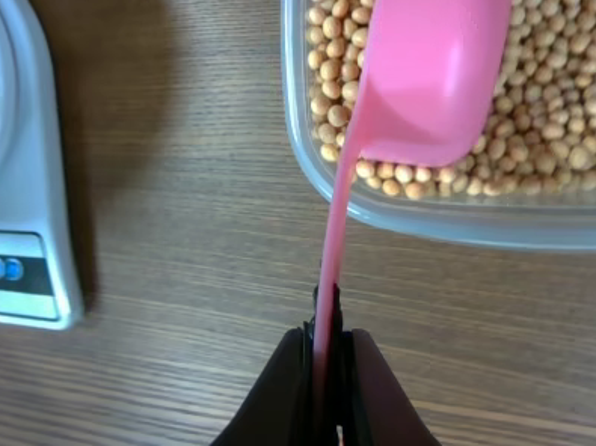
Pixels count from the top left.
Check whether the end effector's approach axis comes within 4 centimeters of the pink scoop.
no
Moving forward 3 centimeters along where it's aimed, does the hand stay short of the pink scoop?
yes
